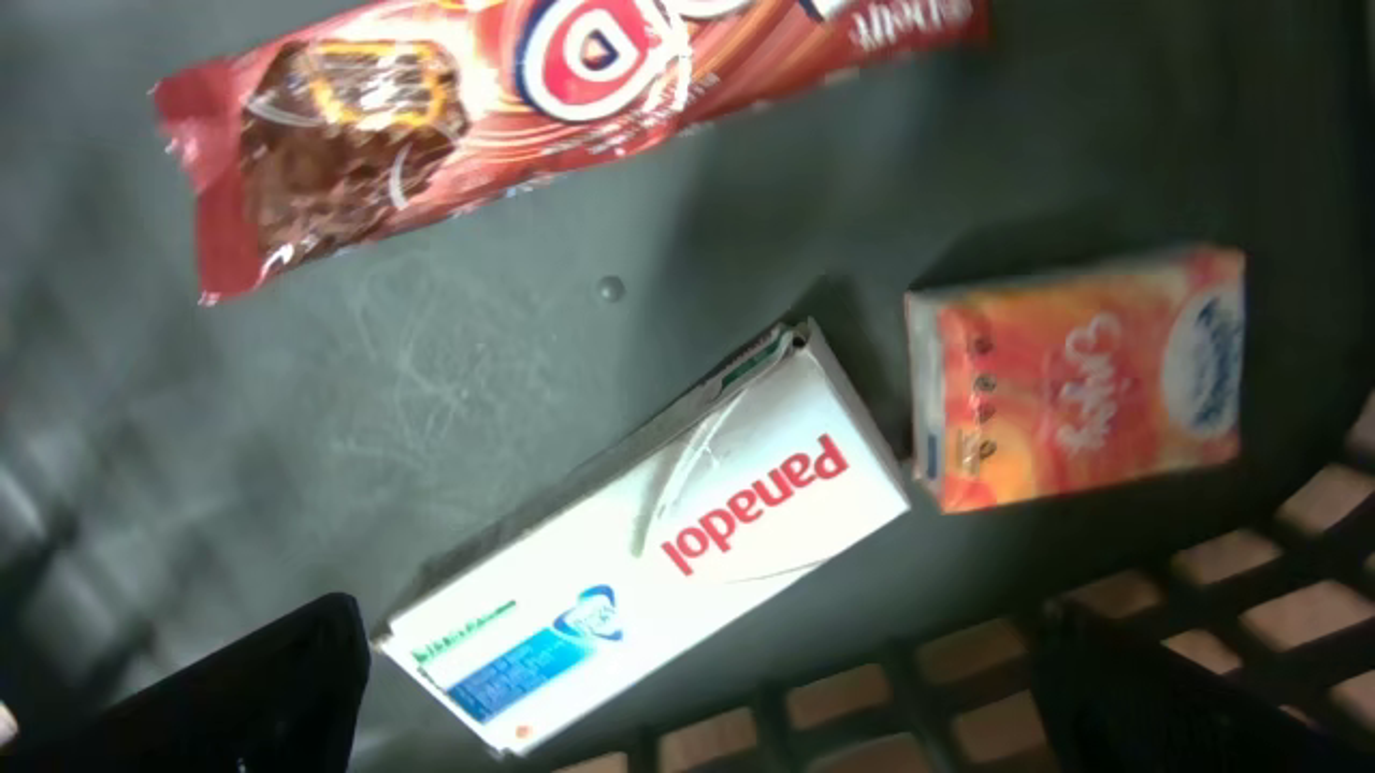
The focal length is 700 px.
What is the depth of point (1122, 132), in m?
0.169
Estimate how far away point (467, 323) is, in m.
0.173
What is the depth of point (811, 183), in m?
0.168
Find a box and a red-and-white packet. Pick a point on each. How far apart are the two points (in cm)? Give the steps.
Box: pixel (1077, 366), depth ~ 15.3 cm
Red-and-white packet: pixel (351, 132), depth ~ 13.9 cm
Gap in the image plane ~ 16.0 cm
Depth gap = 15.3 - 13.9 = 1.4 cm
Distance = sqrt(gap in the image plane**2 + depth gap**2) = sqrt(16.0**2 + 1.4**2) = 16.1 cm
